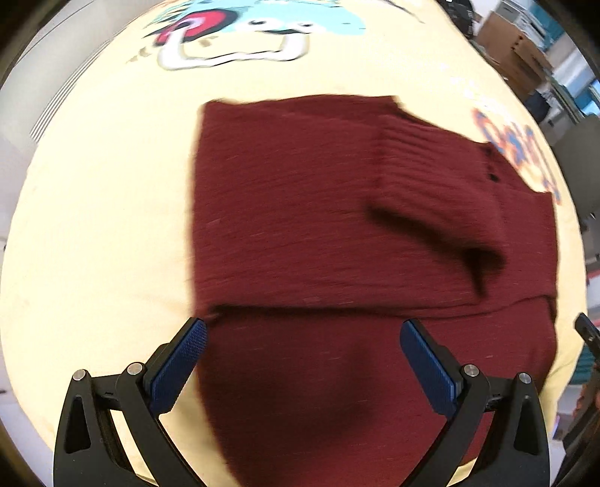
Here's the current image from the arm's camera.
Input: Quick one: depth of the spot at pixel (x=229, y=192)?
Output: The depth is 0.163 m.
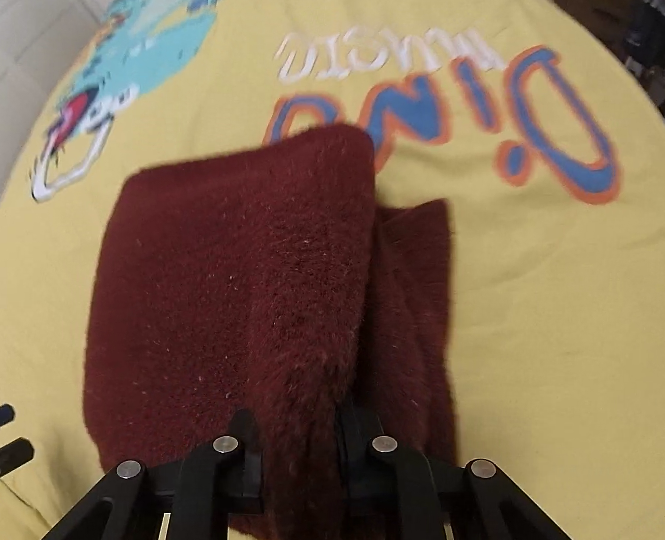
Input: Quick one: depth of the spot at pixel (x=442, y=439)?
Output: The depth is 0.161 m.
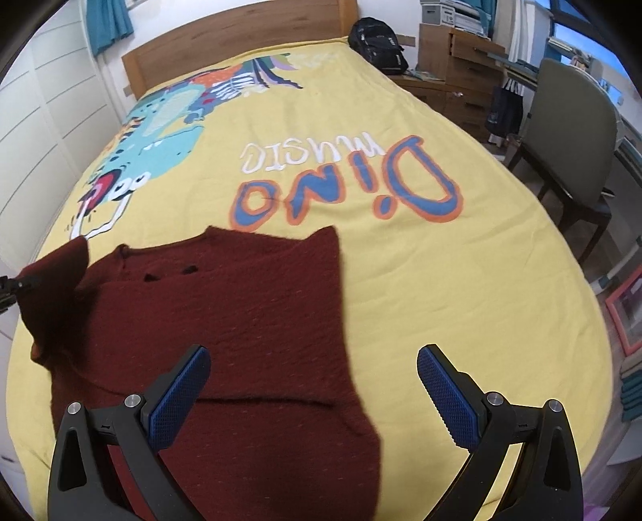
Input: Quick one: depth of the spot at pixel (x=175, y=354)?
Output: The depth is 0.233 m.
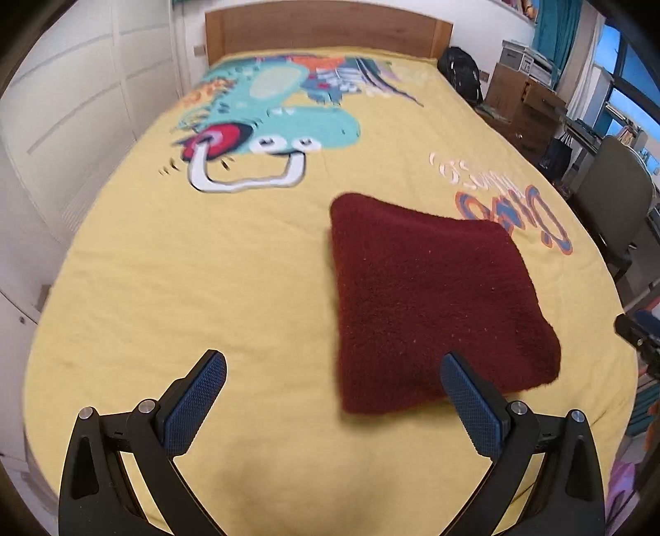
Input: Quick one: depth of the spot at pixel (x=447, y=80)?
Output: The depth is 1.096 m.
